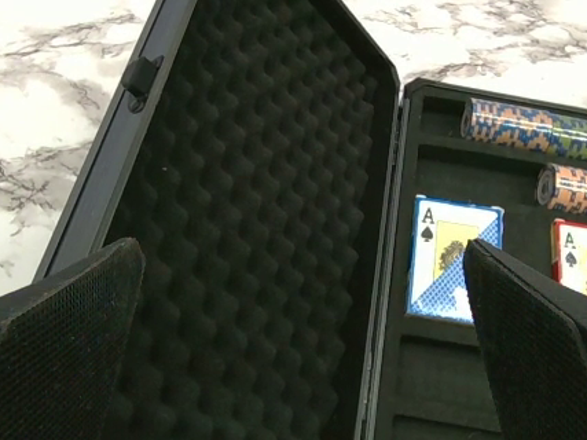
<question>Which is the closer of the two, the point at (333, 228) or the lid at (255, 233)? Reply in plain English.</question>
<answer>The lid at (255, 233) sits closer.</answer>
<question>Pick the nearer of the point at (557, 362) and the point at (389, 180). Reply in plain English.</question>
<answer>The point at (557, 362).</answer>
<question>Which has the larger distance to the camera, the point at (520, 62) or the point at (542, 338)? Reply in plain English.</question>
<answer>the point at (520, 62)</answer>
